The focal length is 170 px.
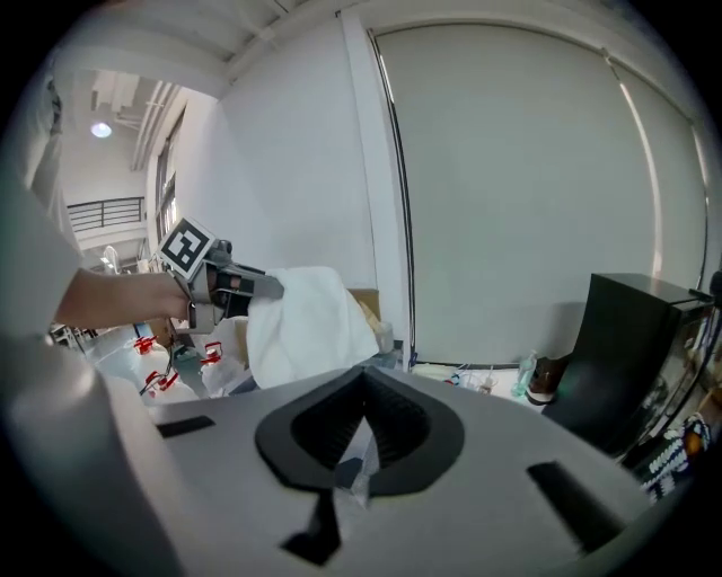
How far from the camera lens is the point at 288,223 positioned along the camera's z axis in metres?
0.764

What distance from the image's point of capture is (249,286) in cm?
21.4

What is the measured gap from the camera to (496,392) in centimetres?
69.3

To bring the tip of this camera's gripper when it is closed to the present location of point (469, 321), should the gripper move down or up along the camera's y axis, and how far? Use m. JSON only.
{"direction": "down", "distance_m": 0.135}

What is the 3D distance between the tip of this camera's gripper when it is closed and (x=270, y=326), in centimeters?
18.7

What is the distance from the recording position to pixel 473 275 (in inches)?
28.47

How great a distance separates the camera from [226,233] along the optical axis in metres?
0.976

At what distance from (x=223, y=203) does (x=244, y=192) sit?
0.885 feet

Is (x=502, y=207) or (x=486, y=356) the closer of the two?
(x=502, y=207)

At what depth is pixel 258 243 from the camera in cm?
86.9

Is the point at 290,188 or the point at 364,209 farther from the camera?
the point at 290,188

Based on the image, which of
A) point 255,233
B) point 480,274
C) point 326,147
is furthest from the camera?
point 255,233

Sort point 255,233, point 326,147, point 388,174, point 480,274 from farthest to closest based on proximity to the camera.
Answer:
point 255,233 → point 480,274 → point 326,147 → point 388,174

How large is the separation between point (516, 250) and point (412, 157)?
2.127ft

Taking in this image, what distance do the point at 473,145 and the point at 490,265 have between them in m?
0.556

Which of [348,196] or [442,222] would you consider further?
[442,222]

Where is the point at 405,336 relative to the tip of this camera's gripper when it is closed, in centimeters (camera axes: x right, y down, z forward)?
(19.8, 17.7, 62.6)

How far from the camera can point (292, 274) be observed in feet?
0.847

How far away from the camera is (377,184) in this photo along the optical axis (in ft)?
1.853

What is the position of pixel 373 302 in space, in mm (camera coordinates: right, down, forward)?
(44, 70, 668)

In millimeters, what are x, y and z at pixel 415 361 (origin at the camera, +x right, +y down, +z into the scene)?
(301, 436, 903)

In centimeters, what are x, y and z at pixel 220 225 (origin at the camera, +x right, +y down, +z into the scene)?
(-102.7, -42.7, 98.8)

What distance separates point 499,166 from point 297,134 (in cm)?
94.5

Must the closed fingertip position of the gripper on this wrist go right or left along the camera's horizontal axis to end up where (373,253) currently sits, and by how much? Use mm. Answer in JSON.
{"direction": "right", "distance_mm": 50}

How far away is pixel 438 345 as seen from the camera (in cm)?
87.4

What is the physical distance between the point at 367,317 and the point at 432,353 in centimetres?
57.0

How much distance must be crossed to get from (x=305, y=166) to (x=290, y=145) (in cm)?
16.8
